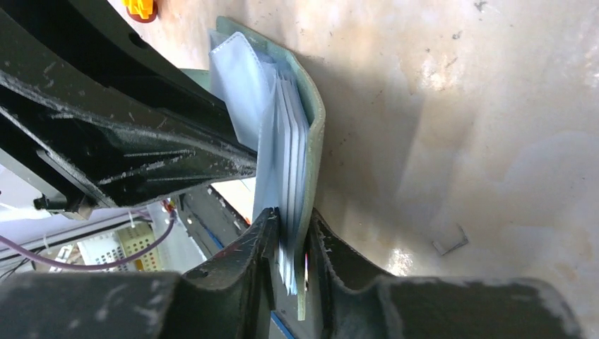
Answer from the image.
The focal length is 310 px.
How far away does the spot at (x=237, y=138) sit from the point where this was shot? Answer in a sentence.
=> From where the picture was taken, the spot at (x=237, y=138) is about 15.6 centimetres away.
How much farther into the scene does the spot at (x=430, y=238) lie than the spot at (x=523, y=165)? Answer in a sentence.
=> In this image, the spot at (x=430, y=238) is behind the spot at (x=523, y=165) by roughly 3.1 centimetres.
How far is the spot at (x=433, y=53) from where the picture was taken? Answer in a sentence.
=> The spot at (x=433, y=53) lies at roughly 9.2 centimetres from the camera.
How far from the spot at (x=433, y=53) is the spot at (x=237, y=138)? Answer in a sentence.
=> A string stretched from the spot at (x=237, y=138) to the spot at (x=433, y=53) would measure 9.9 centimetres.
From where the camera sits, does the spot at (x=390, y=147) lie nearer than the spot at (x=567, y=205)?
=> No
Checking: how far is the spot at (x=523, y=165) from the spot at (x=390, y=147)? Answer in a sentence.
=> The real-world distance between the spot at (x=523, y=165) and the spot at (x=390, y=147) is approximately 4.3 centimetres.
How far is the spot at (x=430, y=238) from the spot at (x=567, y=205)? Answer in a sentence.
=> A straight line from the spot at (x=430, y=238) to the spot at (x=567, y=205) would be 4.4 centimetres long.
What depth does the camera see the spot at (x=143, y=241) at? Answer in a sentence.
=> Measured from the camera, the spot at (x=143, y=241) is 83.2 centimetres away.
